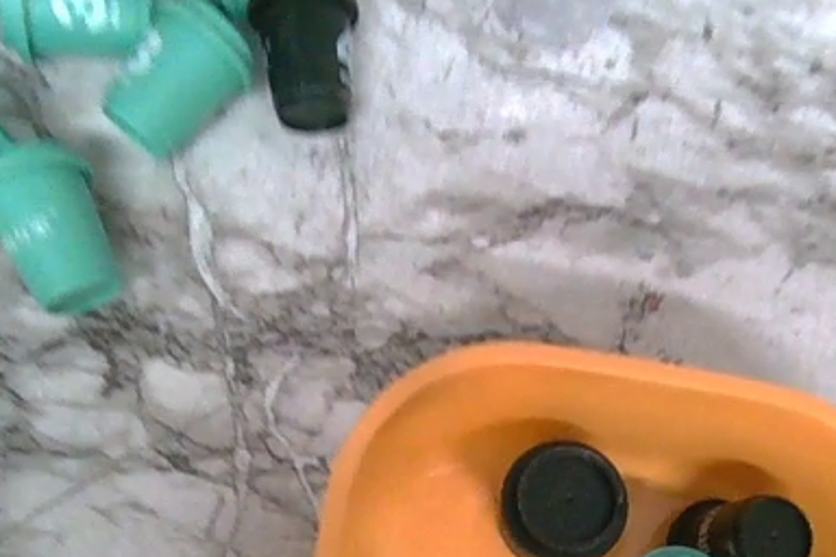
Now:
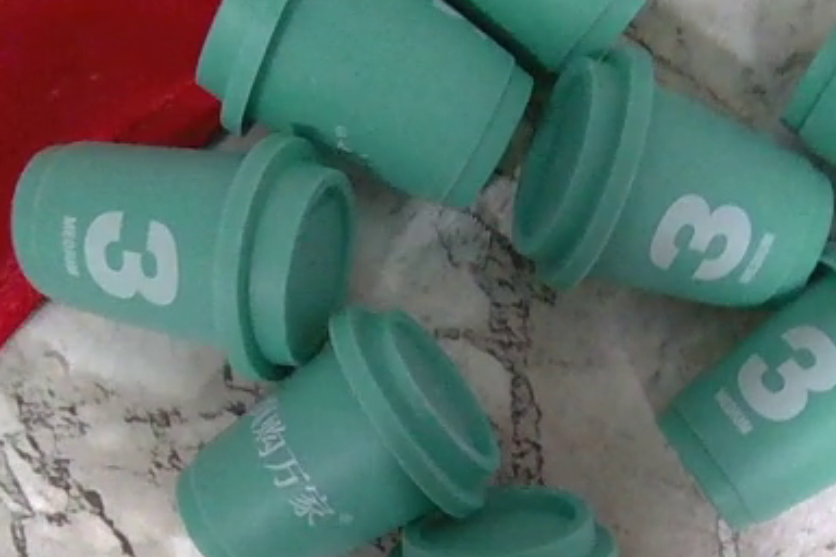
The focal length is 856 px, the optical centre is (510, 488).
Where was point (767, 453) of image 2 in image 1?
[143, 89]
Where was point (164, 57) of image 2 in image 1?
out of view
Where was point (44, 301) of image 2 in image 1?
out of view
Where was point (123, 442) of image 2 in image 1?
out of view
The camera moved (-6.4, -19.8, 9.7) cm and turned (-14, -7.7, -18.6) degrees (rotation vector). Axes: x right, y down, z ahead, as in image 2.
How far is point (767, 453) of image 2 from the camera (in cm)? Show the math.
Same point in image 1: (143, 89)
Lens distortion: small
With the camera's turn undone = (143, 89) rotated by (14, 7.7, 18.6) degrees = (419, -276)
Shift in y = -276 - 453 = -729 px
Pixels from centre = -276 - 488 = -764 px
Depth = (focal length * move down - pixels from centre * move ahead) / shift = (856 * (-19.8) - (-764) * 9.7) / (-729) = (-16948.8 - (-7410.8)) / (-729) = -9538 / (-729) = 13.1 cm
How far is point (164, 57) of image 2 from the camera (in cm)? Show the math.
Same point in image 1: out of view, so can't triangulate
Depth by eye: about 13.9 cm
